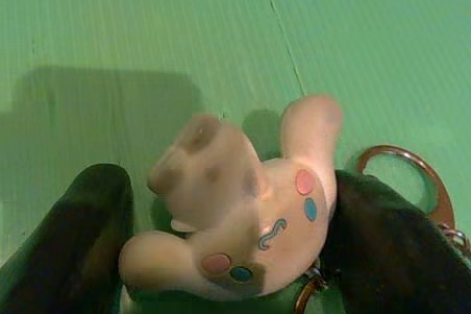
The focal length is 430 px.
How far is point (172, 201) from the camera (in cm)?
8.7
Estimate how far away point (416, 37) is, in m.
0.14
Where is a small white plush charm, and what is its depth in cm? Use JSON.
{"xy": [255, 218], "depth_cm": 8.1}
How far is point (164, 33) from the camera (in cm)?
12.1
